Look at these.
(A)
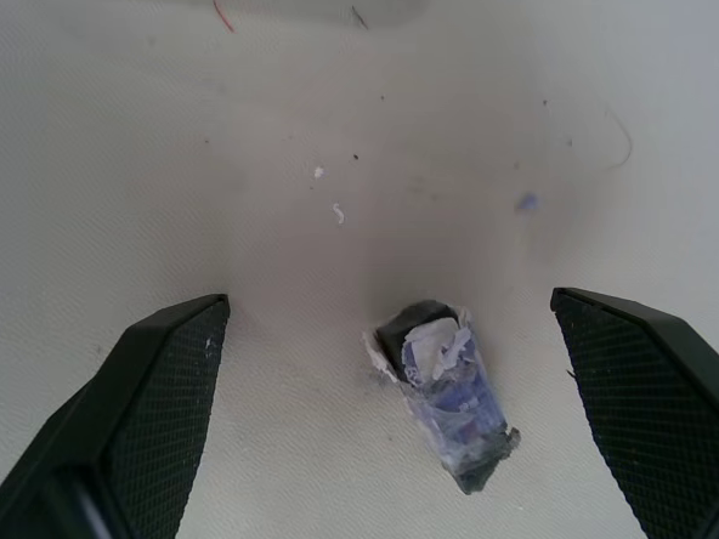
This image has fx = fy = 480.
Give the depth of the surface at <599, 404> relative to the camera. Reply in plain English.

Close to 8.7 cm.

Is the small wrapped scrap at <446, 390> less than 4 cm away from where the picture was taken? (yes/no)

No.

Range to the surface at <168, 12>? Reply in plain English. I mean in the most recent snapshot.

9.4 cm, roughly.

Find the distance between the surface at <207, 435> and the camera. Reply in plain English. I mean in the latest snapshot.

Depth: 8.8 cm.

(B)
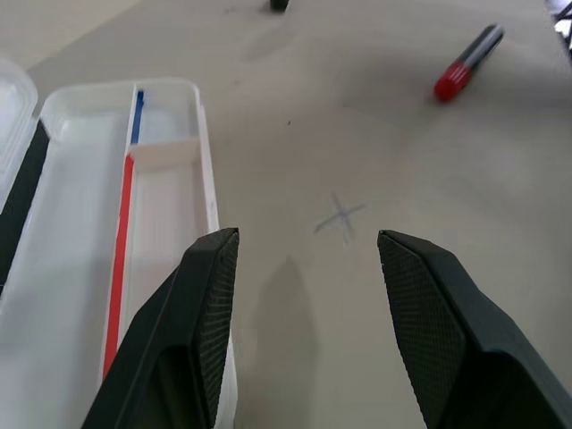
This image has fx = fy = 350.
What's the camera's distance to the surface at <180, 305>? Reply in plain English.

Maybe 6.4 cm.

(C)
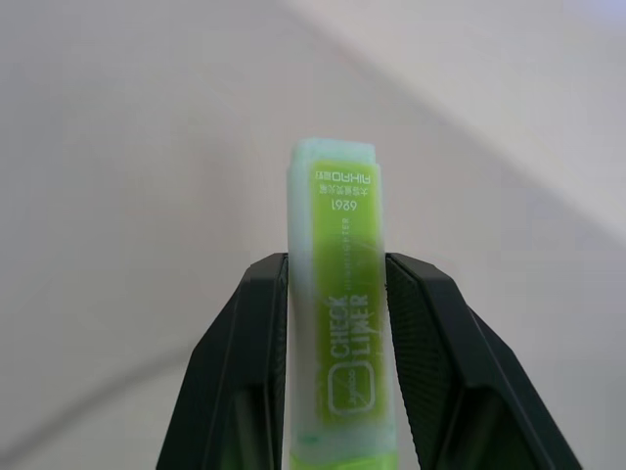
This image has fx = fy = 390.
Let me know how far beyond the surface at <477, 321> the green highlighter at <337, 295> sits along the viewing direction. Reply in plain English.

2.5 cm, approximately.

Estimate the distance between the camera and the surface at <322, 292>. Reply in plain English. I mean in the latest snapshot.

Looks like 9.1 cm.

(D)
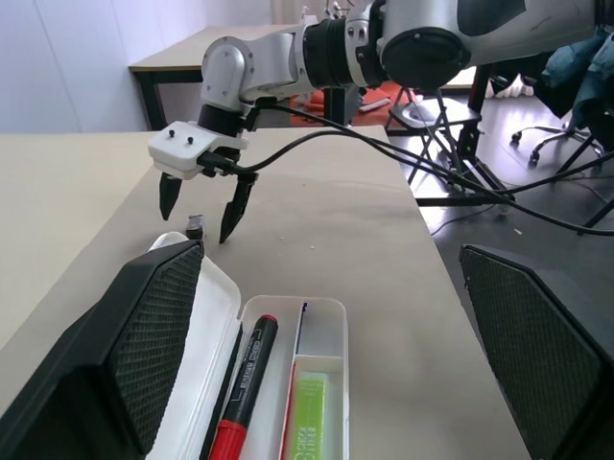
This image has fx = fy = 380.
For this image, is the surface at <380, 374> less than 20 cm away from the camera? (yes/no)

No.

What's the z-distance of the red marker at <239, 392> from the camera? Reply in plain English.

Somewhere near 24.8 cm.

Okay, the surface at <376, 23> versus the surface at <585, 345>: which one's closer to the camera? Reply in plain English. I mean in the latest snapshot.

The surface at <585, 345> is closer to the camera.

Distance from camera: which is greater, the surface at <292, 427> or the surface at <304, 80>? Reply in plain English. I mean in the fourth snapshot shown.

The surface at <304, 80> lies farther out.

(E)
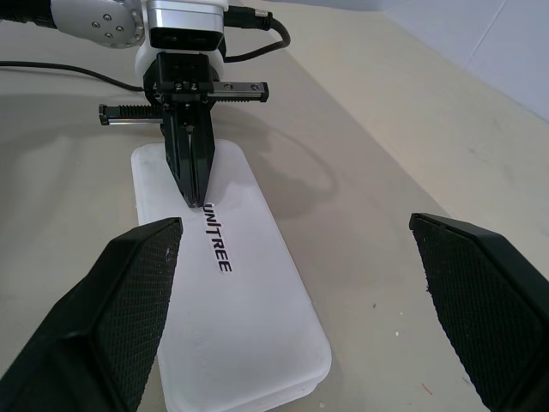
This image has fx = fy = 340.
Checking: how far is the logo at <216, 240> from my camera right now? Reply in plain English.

21.4 cm or so.

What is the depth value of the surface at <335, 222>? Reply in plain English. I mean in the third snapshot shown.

Estimated at 9.7 cm.

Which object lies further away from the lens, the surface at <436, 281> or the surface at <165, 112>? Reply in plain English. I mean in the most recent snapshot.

That would be the surface at <165, 112>.

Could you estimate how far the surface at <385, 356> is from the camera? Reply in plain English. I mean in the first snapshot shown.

It's roughly 9.7 cm from the lens.

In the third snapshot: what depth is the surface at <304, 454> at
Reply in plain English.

Approximately 8.5 cm.

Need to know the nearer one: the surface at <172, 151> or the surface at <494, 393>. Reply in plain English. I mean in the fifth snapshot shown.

Going with the surface at <494, 393>.

